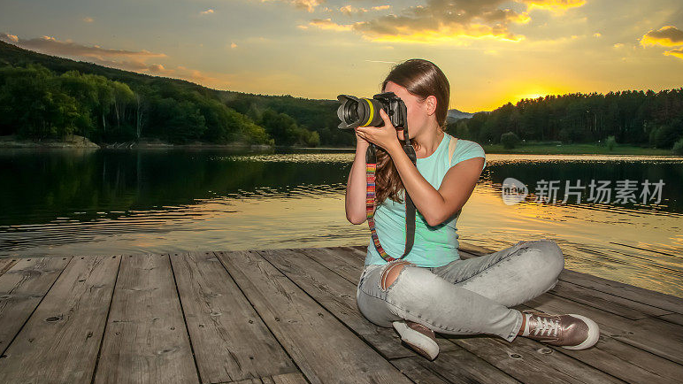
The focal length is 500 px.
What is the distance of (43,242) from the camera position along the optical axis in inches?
352

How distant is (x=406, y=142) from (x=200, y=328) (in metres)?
1.37

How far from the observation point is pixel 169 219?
11.7 m

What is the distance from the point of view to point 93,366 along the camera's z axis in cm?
204

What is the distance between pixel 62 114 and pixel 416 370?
79.2 metres

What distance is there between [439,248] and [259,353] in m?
0.98

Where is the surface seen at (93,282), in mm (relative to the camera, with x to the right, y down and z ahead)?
(-1656, 605, 3346)

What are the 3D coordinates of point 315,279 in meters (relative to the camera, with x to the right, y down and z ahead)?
(-0.18, 0.62, 3.53)

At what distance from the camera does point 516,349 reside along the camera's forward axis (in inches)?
88.3

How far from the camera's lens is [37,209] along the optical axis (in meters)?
12.8

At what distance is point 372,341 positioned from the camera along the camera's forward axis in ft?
7.61

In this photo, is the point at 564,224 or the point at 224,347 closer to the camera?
the point at 224,347

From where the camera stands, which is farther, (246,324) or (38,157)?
(38,157)

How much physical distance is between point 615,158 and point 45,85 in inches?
3130

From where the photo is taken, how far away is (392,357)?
84.2 inches

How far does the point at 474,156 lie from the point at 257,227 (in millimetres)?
8758

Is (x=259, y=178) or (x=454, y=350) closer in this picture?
(x=454, y=350)

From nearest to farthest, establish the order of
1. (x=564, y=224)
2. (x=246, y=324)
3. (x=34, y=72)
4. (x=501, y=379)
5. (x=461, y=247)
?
(x=501, y=379) < (x=246, y=324) < (x=461, y=247) < (x=564, y=224) < (x=34, y=72)

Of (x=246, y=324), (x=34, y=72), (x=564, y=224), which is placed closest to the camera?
(x=246, y=324)

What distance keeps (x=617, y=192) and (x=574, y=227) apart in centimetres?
1098

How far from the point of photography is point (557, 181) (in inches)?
1001

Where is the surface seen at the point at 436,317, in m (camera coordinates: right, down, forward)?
(0.39, 0.51, 2.05)

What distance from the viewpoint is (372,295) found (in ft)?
7.41
